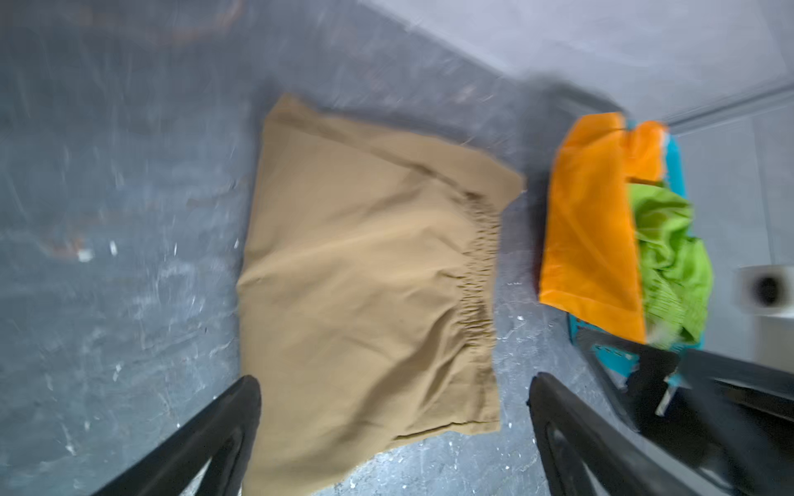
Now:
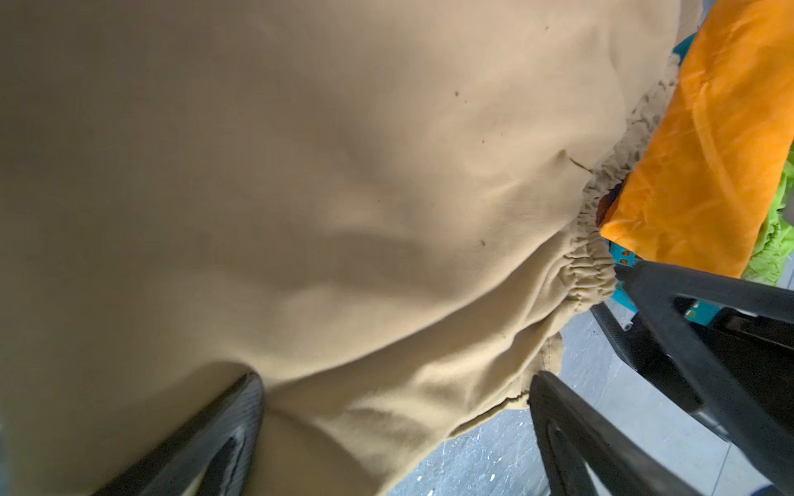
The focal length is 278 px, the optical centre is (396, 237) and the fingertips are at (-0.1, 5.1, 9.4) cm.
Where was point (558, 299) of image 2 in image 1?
[458, 346]
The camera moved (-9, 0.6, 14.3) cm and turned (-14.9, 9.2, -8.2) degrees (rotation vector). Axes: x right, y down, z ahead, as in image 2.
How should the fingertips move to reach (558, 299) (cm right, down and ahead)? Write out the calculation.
Same point in image 1: (458, 346)
Lens distortion: small
Without the rotation = (458, 346) rotated by (14.9, -9.2, 8.2) degrees = (400, 272)
Parallax in x = 400 - 558 = -158 px
Pixels from centre = 400 - 396 = 4 px
Depth = (focal length * move right - pixels from centre * move ahead) / parallax = (278 * (-9) - 4 * 14.3) / (-158) = (-2502 - 57.2) / (-158) = -2559.2 / (-158) = 16.2 cm
Right of the camera ≈ 9.5 cm
Down from the camera ≈ 3.4 cm
From the fingertips = (right, down, depth) - fingertips = (9.5, 3.4, 16.2) - (-0.1, 5.1, 9.4) = (9.6, -1.7, 6.8) cm
Is that point where the fingertips would close? no
